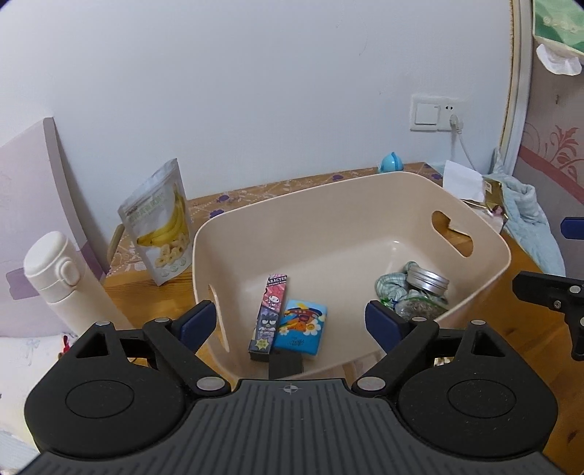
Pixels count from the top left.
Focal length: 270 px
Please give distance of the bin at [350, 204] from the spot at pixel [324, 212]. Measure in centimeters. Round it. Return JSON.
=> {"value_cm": 4}
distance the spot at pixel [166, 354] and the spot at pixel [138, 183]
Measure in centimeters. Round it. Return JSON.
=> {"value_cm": 55}
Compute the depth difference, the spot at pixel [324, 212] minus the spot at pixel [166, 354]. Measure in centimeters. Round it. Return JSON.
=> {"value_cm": 27}
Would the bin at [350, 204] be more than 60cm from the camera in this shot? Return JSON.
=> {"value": false}
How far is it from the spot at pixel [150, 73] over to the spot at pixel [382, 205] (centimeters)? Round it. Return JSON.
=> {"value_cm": 47}
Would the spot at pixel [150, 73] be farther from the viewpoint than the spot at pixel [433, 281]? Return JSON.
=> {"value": true}
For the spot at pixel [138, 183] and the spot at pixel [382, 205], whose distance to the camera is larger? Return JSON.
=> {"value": "spot at pixel [138, 183]"}
